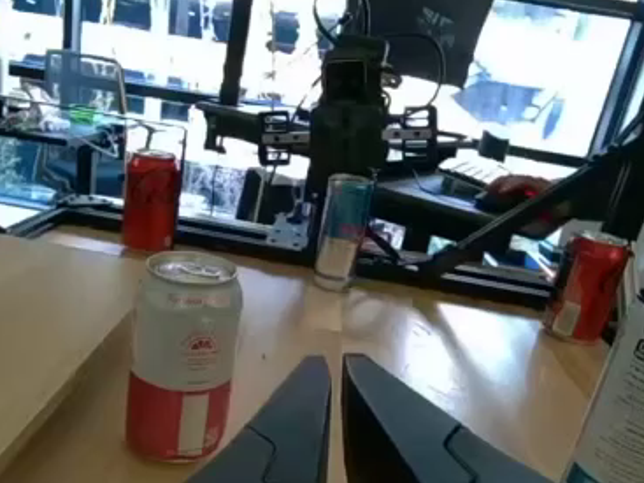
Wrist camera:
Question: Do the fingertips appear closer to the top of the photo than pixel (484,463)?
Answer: Yes

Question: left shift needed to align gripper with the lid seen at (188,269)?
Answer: Yes

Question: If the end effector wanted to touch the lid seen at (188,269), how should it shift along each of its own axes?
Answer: Left by 0.061 metres; down by 0.050 metres; forward by 0.208 metres

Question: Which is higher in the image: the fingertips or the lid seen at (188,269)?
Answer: The lid seen at (188,269)

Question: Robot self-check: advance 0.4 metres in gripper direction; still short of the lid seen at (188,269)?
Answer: No

